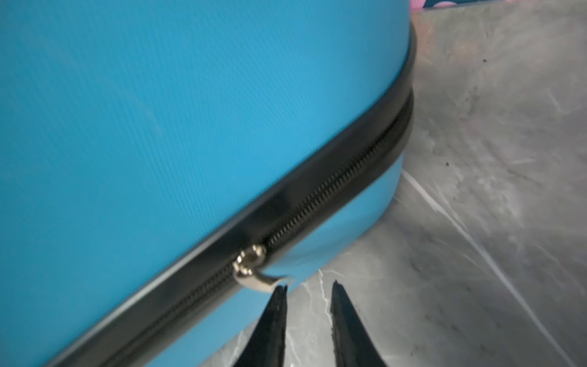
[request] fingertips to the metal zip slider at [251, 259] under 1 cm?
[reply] No.
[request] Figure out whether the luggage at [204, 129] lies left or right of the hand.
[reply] left
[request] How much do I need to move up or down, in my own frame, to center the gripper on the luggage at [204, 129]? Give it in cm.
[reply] 7.3 up
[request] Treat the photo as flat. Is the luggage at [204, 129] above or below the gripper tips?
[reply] Above.
